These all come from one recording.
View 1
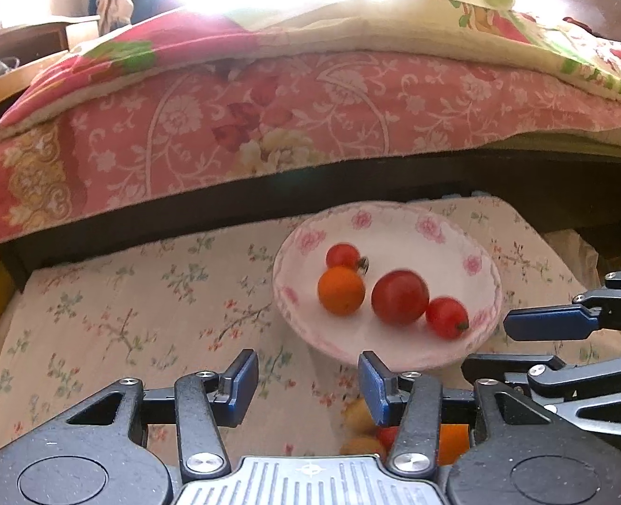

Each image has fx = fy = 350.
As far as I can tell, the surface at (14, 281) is 0.316 m from the camera.
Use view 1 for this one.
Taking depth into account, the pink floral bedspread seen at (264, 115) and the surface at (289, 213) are 0.109 m apart.
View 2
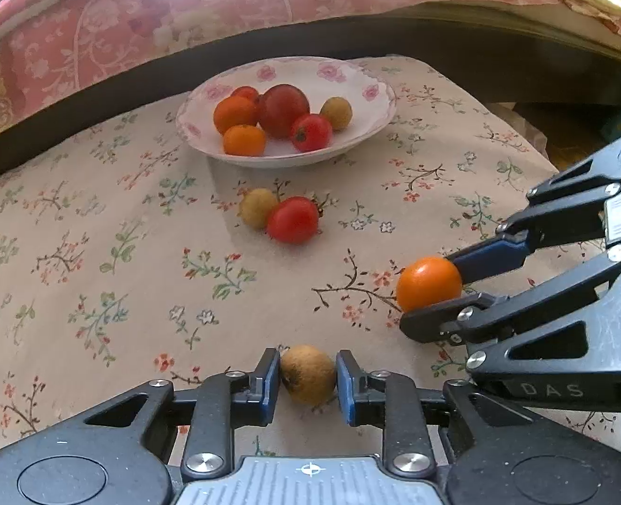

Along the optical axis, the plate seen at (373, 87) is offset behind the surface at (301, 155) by 0.074 m.
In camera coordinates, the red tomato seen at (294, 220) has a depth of 0.202 m.
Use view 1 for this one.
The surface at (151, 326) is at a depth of 0.268 m.
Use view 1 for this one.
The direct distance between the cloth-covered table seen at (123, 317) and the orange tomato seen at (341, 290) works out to 0.190 m.
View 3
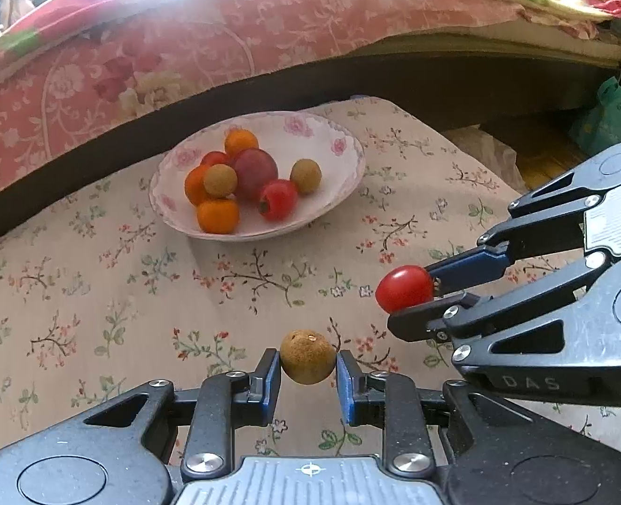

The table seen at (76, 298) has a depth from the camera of 0.237 m.
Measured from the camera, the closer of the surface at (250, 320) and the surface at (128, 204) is the surface at (250, 320).
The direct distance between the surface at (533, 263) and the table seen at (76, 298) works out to 0.361 m.
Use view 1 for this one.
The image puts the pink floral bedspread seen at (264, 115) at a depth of 0.320 m.
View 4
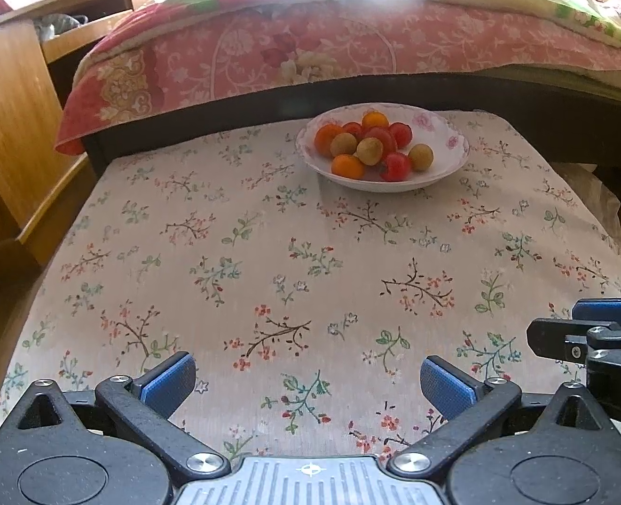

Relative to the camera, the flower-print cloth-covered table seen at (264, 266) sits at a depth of 0.283 m.
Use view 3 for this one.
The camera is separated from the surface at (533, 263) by 0.231 m.
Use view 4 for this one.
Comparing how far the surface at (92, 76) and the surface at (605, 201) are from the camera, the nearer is the surface at (92, 76).
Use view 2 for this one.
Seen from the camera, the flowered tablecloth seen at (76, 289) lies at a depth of 0.198 m.
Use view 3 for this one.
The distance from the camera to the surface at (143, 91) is 0.317 m.
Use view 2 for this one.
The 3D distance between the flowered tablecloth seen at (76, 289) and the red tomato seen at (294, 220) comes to 0.153 m.
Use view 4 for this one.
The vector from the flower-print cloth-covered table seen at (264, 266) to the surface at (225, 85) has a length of 0.288 m.
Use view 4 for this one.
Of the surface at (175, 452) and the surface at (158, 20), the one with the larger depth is the surface at (158, 20).
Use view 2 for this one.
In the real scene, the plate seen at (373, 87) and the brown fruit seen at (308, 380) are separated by 0.258 m, point to point.
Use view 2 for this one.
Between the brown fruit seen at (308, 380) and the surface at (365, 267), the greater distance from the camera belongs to the surface at (365, 267).
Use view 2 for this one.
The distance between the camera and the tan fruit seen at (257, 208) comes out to 0.211 m.
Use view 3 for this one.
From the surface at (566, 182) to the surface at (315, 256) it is 0.172 m.
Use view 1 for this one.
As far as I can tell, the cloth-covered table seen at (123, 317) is 0.275 m from the camera.
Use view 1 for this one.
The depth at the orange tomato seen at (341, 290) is 0.252 m.
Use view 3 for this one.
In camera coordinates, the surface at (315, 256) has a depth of 0.253 m.
